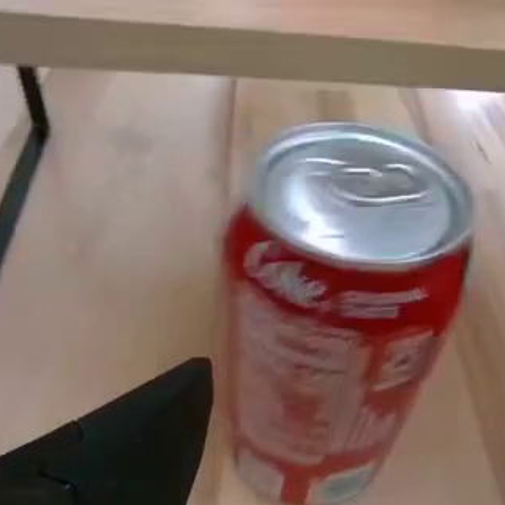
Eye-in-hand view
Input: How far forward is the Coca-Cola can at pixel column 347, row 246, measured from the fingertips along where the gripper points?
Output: approximately 0.009m
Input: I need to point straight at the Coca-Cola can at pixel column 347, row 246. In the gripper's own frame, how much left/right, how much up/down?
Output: left 0.006m / up 0.025m
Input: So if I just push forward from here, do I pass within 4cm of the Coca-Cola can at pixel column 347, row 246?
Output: yes
